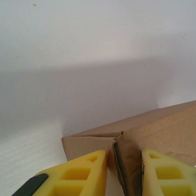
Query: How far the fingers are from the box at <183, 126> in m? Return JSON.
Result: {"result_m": 0.060}
